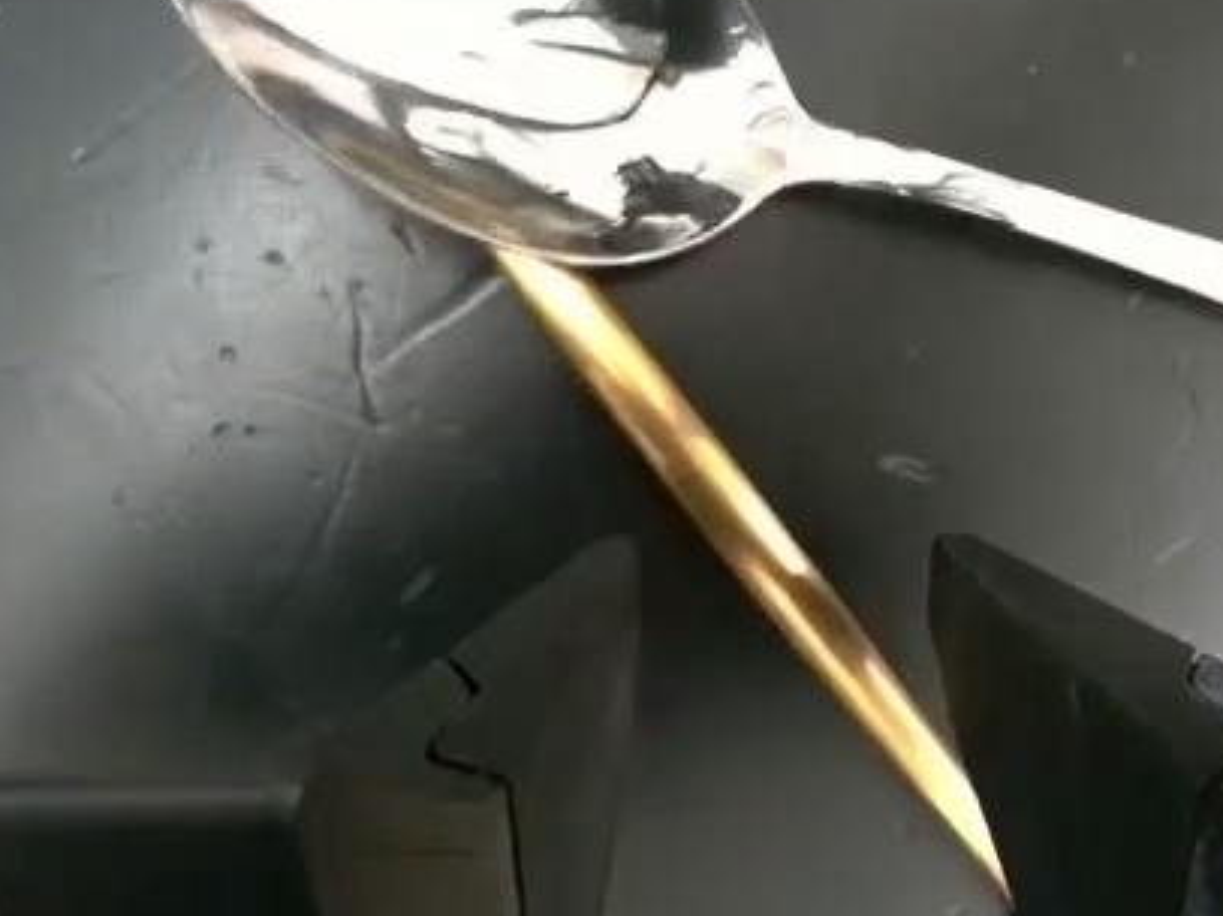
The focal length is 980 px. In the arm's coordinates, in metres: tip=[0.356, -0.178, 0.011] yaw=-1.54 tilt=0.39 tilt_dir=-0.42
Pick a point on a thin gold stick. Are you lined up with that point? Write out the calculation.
Thin gold stick: pixel (721, 510)
Spot straight below the gripper: (790, 580)
Gap right in the picture ≈ -0.009 m
Gap up in the picture ≈ 0.008 m
Picture right, in the arm's axes = (cos(yaw), sin(yaw)) = (cos(-1.54), sin(-1.54)) = (0.031, -1.000)
Picture up, in the arm's axes = (-sin(yaw), cos(yaw)) = (1.000, 0.031)
Move = gap right * picture right + gap up * picture up = -0.009 * (0.031, -1.000) + 0.008 * (1.000, 0.031) = (0.008, 0.009) m
New position = tip + move = (0.356, -0.178) + (0.008, 0.009) = (0.364, -0.169) m
Length of the move = sqrt(0.008^2 + 0.009^2) = 0.012 m
Lined up (within 0.02 m)? 0.012 < 0.02, so yes
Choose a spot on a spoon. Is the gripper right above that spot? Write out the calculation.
Spoon: pixel (480, 40)
Spot straight below the gripper: (790, 580)
Gap right in the picture ≈ -0.034 m
Gap up in the picture ≈ 0.058 m
Picture right, in the arm's axes = (cos(yaw), sin(yaw)) = (cos(-1.54), sin(-1.54)) = (0.031, -1.000)
Picture up, in the arm's axes = (-sin(yaw), cos(yaw)) = (1.000, 0.031)
Move = gap right * picture right + gap up * picture up = -0.034 * (0.031, -1.000) + 0.058 * (1.000, 0.031) = (0.057, 0.036) m
New position = tip + move = (0.356, -0.178) + (0.057, 0.036) = (0.413, -0.142) m
Length of the move = sqrt(0.057^2 + 0.036^2) = 0.067 m
Lined up (within 0.02 m)? 0.067 >= 0.02, so no
